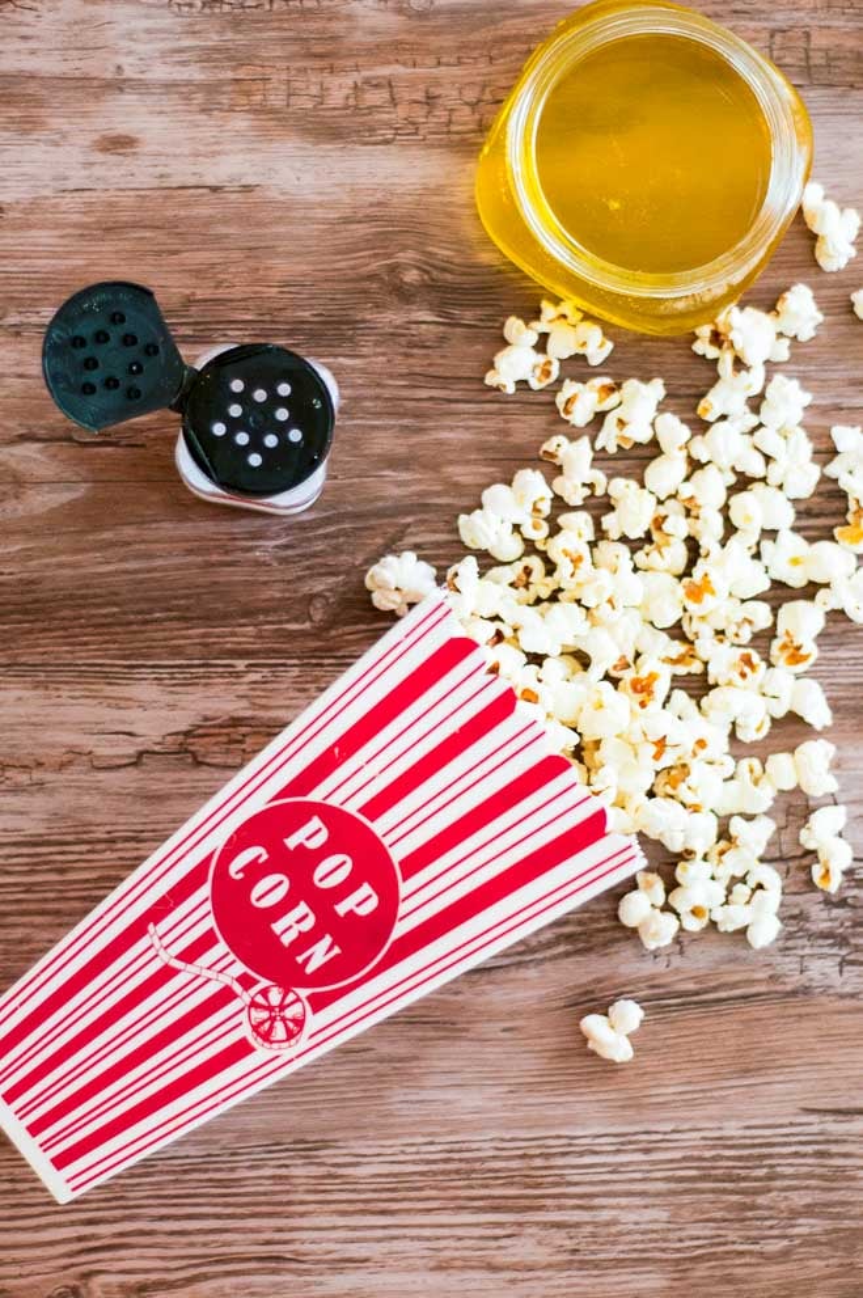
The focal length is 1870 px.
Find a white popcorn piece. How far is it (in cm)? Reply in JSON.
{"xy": [571, 333], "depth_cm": 55.8}
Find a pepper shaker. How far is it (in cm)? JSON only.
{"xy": [212, 397], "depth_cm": 50.5}
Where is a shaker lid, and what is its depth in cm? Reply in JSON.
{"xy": [258, 419], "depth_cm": 50.8}
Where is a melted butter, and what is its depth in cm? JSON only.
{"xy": [654, 153], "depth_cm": 55.5}
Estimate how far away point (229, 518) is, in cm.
55.0
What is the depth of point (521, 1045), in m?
0.555
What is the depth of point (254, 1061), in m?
0.534
